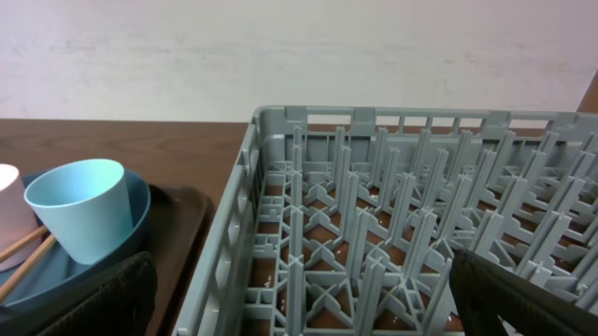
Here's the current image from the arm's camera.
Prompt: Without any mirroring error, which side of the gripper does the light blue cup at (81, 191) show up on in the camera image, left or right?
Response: left

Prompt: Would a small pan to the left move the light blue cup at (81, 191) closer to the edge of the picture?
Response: no

